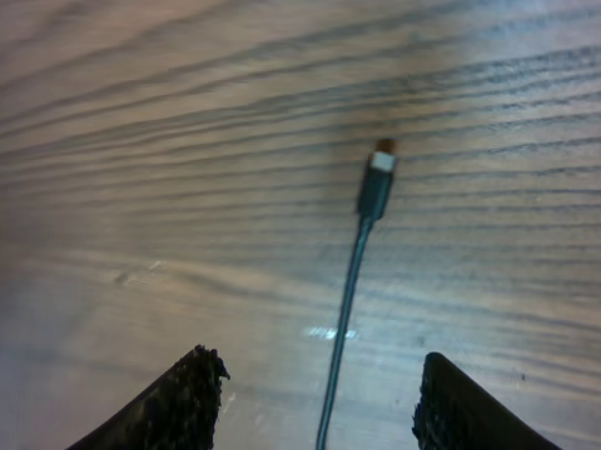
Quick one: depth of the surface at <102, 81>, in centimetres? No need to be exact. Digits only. 19
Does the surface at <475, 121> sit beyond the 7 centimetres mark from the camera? Yes
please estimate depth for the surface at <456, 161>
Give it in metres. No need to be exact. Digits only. 0.15
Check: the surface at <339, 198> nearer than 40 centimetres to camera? Yes
